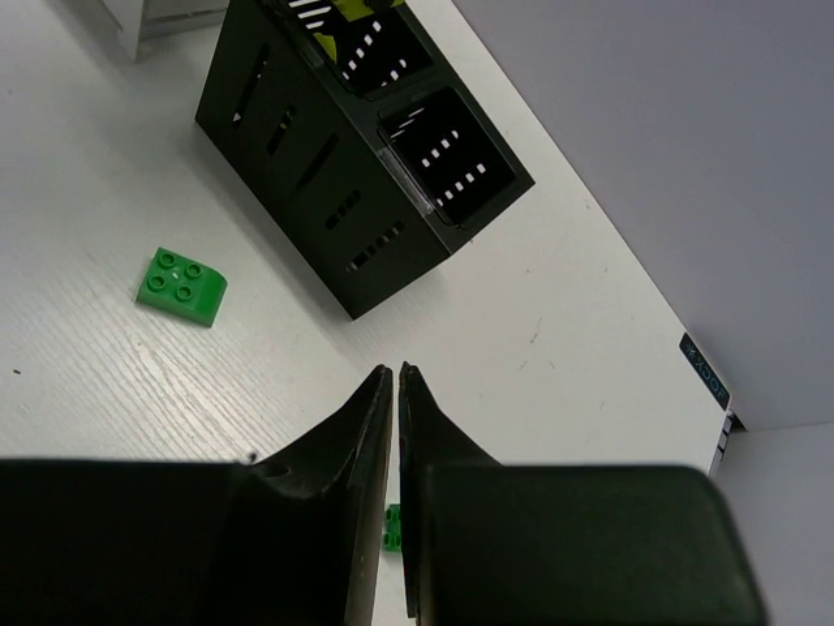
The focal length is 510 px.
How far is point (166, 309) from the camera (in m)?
0.317
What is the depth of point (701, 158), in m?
0.529
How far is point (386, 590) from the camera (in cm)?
6.7
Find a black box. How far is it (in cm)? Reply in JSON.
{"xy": [355, 131], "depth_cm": 28.1}
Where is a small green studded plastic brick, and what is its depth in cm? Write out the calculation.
Location: (184, 287)
Edges: (173, 313), (192, 261)
Size in pixels = sqrt((192 - 173)^2 + (313 - 261)^2) = 55 px
True size: about 3.4 cm
Distance = focal length * true size / size in pixels = 510 * 3.4 / 55 = 31.5 cm
